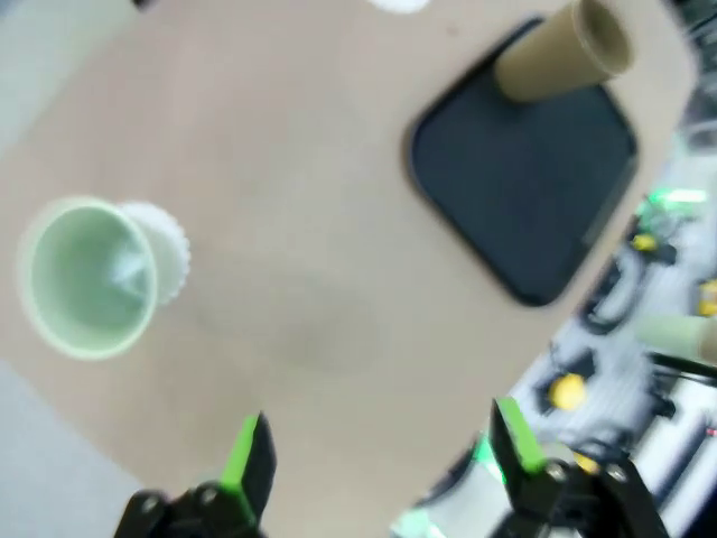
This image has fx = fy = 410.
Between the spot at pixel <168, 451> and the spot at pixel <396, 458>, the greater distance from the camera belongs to the spot at pixel <396, 458>.
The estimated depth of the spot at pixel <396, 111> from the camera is 396 mm.
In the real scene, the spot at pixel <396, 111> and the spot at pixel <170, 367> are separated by 338 mm, point to point.
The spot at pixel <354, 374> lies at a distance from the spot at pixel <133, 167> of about 296 mm.
